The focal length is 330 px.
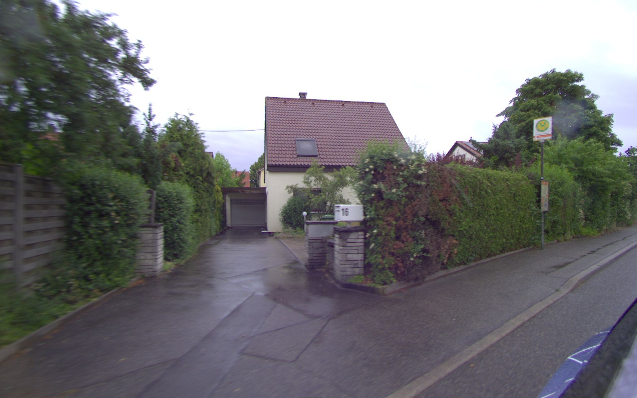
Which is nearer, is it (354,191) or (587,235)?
(354,191)

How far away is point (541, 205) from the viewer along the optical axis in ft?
30.5

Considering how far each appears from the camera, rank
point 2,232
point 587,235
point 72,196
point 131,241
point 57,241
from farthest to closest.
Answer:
point 587,235
point 131,241
point 72,196
point 57,241
point 2,232

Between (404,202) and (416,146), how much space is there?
917 millimetres

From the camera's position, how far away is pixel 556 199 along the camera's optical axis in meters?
10.0

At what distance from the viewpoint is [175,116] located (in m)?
13.7

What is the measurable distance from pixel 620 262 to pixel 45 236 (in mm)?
11652

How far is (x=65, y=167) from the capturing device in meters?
5.41

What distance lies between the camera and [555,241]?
10762mm

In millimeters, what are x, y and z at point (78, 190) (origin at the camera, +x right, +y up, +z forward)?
(-3939, 75, 5503)

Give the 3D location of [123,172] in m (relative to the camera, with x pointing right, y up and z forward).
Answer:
(-3.88, 0.45, 6.69)

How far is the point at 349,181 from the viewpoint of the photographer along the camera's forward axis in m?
5.88

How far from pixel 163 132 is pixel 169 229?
4.58 m

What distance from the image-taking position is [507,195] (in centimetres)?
761

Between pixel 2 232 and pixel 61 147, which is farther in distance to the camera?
pixel 61 147

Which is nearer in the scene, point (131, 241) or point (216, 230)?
point (131, 241)

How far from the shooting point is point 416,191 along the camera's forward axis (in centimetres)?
535

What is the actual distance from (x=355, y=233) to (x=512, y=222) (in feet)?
15.3

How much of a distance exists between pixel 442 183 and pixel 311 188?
11098 mm

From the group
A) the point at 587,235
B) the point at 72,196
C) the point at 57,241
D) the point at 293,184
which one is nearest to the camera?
the point at 57,241

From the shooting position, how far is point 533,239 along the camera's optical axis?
924 cm

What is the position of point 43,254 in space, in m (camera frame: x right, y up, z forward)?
(-3.82, -0.80, 4.64)

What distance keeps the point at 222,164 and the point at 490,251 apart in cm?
2808
